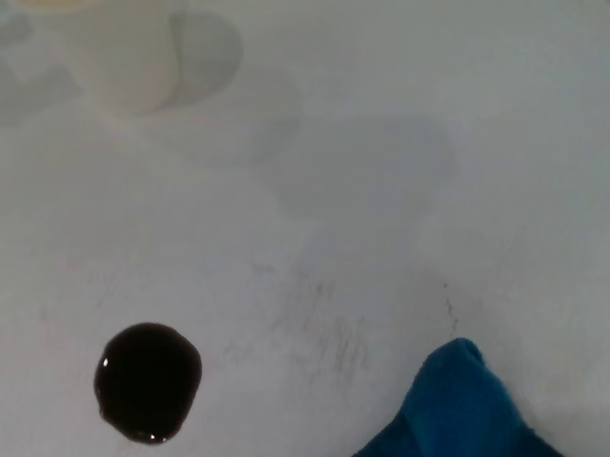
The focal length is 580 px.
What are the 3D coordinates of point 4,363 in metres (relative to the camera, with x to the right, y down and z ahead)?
(-0.148, 0.064, 0.281)

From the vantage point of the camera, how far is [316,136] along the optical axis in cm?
33.8

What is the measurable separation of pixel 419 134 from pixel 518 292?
0.106 metres

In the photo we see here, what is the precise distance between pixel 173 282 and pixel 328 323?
0.272 ft

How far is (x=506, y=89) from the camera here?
0.347 meters

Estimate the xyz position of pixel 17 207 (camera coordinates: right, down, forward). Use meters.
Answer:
(-0.163, -0.013, 0.324)

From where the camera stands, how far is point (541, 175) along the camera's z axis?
32.0 centimetres

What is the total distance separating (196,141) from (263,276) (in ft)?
0.320

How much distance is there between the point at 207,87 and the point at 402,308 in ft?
0.601

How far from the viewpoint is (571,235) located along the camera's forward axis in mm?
304

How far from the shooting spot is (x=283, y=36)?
37.6cm

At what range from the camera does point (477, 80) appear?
1.152 ft

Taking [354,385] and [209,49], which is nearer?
[354,385]

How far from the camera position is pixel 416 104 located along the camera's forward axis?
345 mm

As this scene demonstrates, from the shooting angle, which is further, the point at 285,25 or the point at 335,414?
the point at 285,25

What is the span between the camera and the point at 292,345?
279mm

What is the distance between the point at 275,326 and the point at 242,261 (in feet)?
0.132

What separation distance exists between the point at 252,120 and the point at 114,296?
5.06 inches

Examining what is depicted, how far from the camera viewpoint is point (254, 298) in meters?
0.291

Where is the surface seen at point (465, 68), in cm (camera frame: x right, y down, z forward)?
(9.4, -9.9, 35.6)
